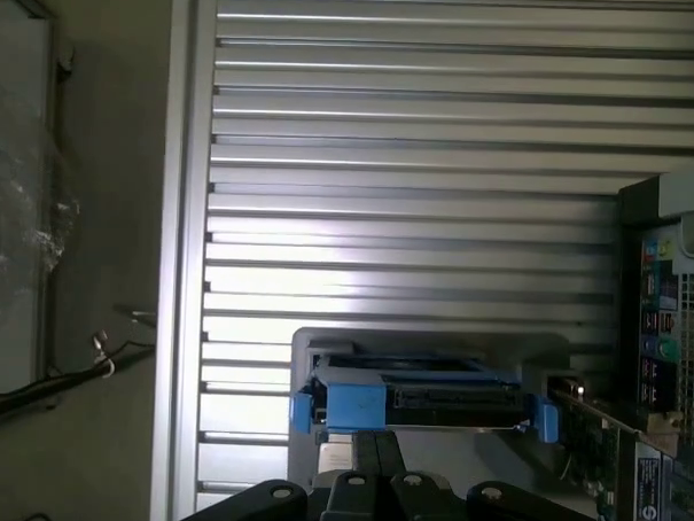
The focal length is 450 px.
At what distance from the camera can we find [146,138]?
1.223 meters

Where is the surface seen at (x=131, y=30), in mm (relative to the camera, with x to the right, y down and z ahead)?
(-603, -643, 1252)

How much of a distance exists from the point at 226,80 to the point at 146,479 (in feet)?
3.825

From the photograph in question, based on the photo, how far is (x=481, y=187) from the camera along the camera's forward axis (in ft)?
1.183

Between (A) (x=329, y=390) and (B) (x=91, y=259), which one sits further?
(B) (x=91, y=259)

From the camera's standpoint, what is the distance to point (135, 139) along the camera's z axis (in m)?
1.224

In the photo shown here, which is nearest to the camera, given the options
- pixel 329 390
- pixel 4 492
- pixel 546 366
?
pixel 329 390

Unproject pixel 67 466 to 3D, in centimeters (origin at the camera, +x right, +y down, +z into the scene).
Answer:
(-75.5, 55.6, 117.8)

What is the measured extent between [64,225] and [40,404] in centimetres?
50.0

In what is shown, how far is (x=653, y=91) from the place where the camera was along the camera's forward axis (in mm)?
364

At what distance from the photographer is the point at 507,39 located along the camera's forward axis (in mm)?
367

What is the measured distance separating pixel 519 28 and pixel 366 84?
0.429 feet

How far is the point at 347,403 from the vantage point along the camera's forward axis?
0.636 feet

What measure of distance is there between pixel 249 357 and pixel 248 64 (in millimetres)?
238

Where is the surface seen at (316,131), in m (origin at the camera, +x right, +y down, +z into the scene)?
(-0.025, -0.104, 0.366)

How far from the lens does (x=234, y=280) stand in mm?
360

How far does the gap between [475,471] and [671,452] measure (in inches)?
5.07

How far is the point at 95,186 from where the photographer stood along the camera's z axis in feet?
3.991

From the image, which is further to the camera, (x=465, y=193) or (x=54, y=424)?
(x=54, y=424)

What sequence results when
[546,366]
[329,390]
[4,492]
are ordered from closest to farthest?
[329,390]
[546,366]
[4,492]

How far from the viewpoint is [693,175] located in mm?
275

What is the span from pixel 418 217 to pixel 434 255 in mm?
32

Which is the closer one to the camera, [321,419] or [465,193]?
[321,419]
